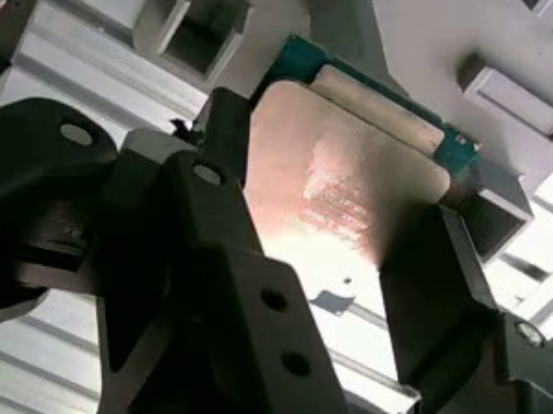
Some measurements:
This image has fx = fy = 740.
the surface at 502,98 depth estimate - 35.0 centimeters
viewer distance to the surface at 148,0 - 34.5 centimeters
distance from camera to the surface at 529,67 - 35.1 centimeters
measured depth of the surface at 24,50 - 36.1 centimeters
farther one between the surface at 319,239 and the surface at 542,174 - The surface at 542,174
